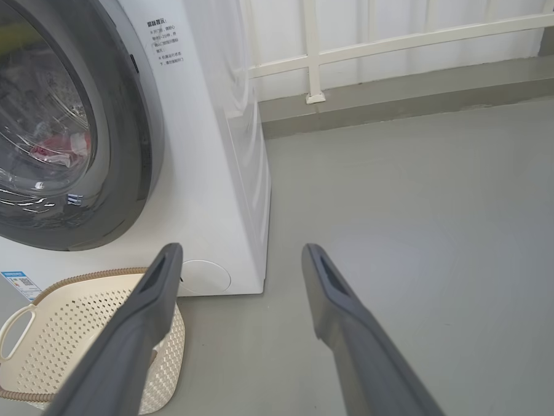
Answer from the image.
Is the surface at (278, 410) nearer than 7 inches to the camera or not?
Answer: No.
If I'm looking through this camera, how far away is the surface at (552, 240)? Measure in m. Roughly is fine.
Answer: Approx. 0.59 meters.
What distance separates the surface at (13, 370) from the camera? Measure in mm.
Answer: Approx. 413 millimeters.
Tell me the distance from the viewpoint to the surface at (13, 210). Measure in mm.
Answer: Approx. 418 millimeters.
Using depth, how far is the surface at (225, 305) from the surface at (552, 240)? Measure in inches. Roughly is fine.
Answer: Approx. 24 inches.
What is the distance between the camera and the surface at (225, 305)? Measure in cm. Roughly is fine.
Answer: Approx. 58 centimeters.
